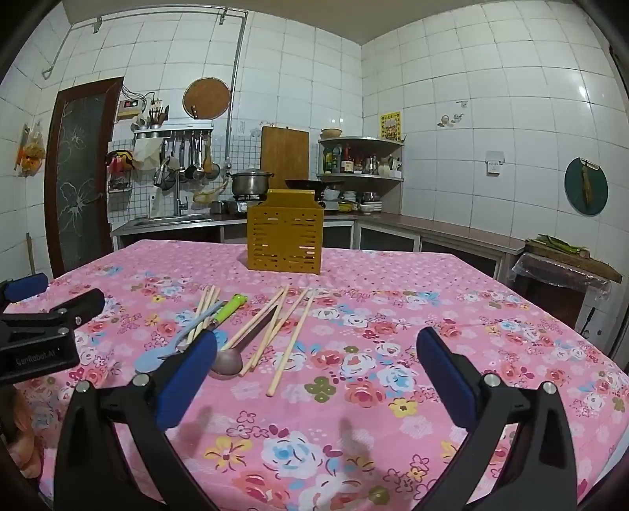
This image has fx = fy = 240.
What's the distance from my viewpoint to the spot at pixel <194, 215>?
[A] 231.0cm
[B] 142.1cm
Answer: B
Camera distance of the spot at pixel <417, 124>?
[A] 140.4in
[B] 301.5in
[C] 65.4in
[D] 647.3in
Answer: C
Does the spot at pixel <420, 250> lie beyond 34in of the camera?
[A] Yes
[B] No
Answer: A
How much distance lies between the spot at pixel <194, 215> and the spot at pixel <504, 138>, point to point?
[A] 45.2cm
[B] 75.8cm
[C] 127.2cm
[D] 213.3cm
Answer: D
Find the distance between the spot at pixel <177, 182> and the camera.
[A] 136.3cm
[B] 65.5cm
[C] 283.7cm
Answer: A
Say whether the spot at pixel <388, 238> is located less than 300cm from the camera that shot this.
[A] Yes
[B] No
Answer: A
